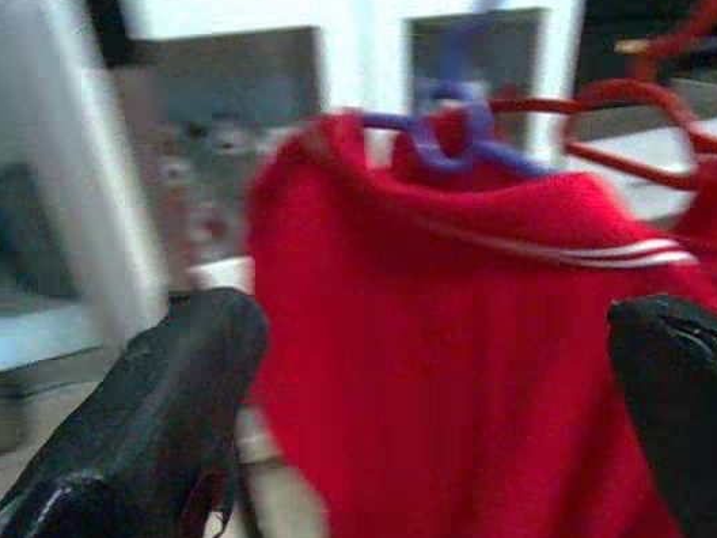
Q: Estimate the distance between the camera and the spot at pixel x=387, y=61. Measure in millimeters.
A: 814 mm
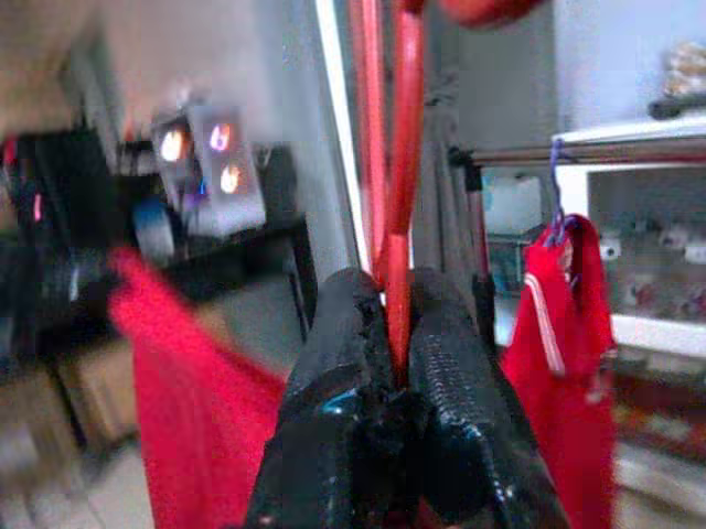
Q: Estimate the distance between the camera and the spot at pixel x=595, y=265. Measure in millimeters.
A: 512 mm
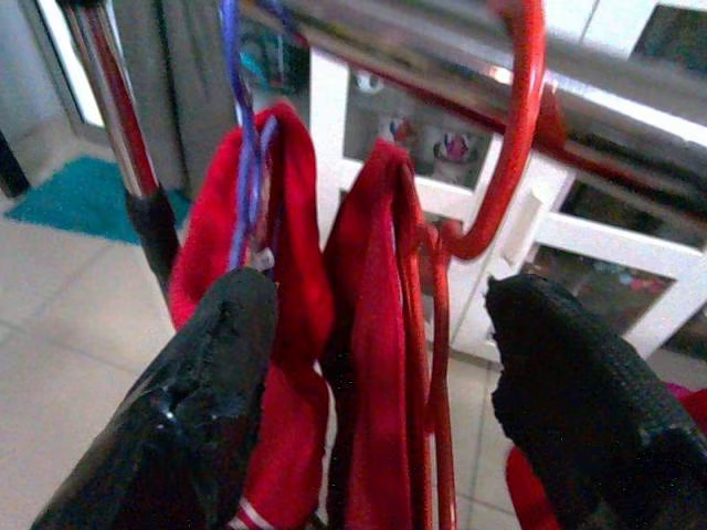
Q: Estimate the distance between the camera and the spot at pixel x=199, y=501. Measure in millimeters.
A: 61 mm
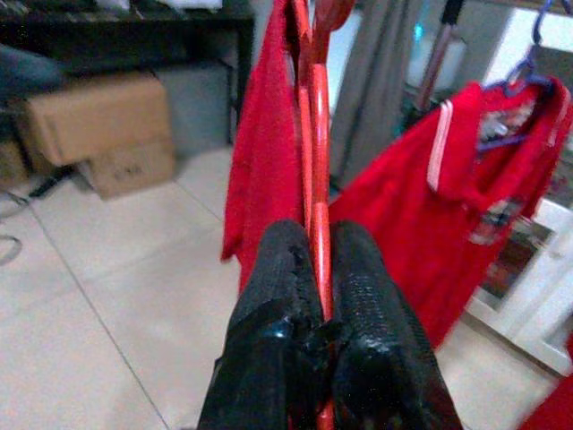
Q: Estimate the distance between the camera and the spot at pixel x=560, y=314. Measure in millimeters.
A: 929 mm
